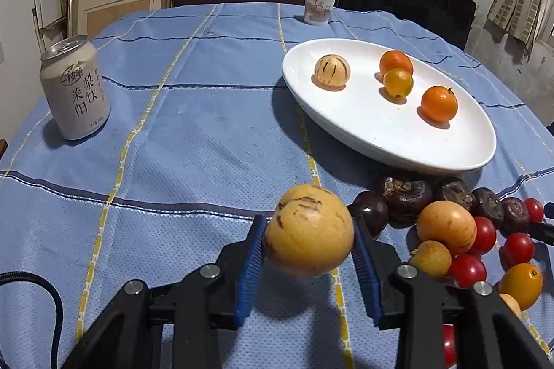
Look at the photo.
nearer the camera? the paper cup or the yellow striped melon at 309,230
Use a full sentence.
Of the paper cup and the yellow striped melon at 309,230, the camera is closer to the yellow striped melon.
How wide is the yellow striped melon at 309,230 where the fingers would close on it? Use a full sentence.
The yellow striped melon at 309,230 has a width of 35 millimeters.
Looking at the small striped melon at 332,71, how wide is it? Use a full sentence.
Width-wise, the small striped melon at 332,71 comes in at 40 millimeters.
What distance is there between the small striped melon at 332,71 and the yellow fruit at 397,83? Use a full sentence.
The Euclidean distance from the small striped melon at 332,71 to the yellow fruit measures 80 millimeters.
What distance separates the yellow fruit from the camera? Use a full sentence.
Looking through the camera, the yellow fruit is about 282 millimeters away.
